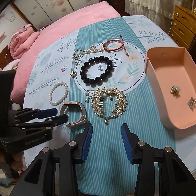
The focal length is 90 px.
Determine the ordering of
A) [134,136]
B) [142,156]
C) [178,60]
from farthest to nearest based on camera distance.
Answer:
[178,60] > [134,136] > [142,156]

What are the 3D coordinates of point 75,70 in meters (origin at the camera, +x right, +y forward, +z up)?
(-0.070, 0.269, 0.083)

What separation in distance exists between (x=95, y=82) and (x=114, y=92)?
61 millimetres

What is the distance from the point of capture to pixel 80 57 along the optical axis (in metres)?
0.29

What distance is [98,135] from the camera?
182mm

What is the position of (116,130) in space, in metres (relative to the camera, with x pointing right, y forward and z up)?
(0.036, 0.175, -0.064)

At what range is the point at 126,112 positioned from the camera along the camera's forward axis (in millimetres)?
180

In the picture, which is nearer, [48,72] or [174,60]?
[174,60]

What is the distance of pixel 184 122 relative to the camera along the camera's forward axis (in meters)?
0.13

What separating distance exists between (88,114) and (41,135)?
0.12 m

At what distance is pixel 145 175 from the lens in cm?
3.7

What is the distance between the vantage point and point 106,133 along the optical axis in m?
0.18

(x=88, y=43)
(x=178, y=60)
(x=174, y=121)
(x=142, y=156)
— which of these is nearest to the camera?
(x=142, y=156)

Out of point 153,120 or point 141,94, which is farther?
point 141,94

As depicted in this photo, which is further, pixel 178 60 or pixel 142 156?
pixel 178 60

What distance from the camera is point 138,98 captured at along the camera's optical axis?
0.18m

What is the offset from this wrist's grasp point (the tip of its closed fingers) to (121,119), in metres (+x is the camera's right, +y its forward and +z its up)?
(0.034, 0.053, 0.001)

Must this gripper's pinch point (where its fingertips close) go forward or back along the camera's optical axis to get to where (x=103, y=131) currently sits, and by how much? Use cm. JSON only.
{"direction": "forward", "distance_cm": 5.6}

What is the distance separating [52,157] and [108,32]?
0.40 m

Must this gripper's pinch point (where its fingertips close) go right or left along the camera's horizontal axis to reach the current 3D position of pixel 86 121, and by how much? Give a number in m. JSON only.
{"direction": "left", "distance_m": 0.039}

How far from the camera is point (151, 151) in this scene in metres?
0.06

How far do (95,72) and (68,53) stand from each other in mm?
177

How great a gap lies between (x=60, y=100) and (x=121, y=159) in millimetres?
212

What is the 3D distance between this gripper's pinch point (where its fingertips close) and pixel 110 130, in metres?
0.06

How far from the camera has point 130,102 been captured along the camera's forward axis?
185 mm

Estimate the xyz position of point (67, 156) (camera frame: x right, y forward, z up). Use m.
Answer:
(-0.025, 0.060, -0.046)

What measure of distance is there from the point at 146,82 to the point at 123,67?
0.226 feet
